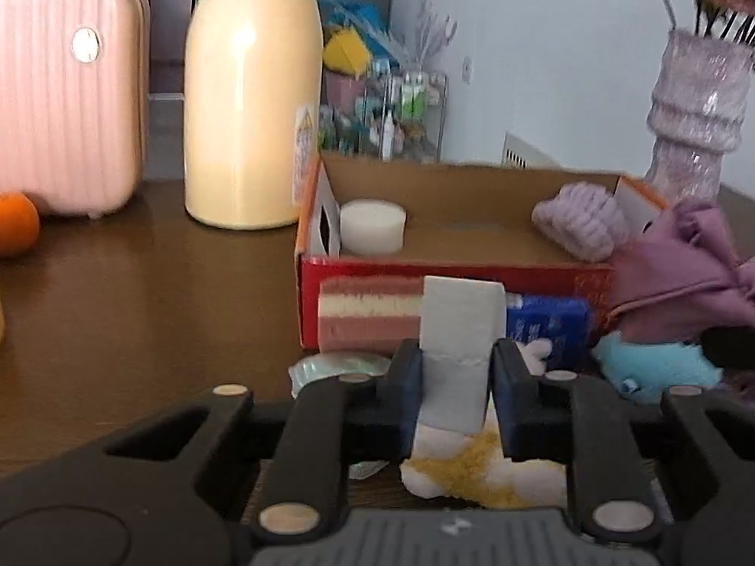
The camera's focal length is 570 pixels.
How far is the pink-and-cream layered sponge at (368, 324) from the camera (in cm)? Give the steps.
Real size: about 3.8 cm
Edge pixels: (368, 351), (370, 275)
Size in the image = sqrt((370 - 368)^2 + (351 - 275)^2) = 76 px
Depth = focal length * real size / size in the image = 570 * 3.8 / 76 = 28.5 cm
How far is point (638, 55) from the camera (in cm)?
116.9
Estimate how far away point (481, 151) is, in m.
1.956
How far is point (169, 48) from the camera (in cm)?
415.8
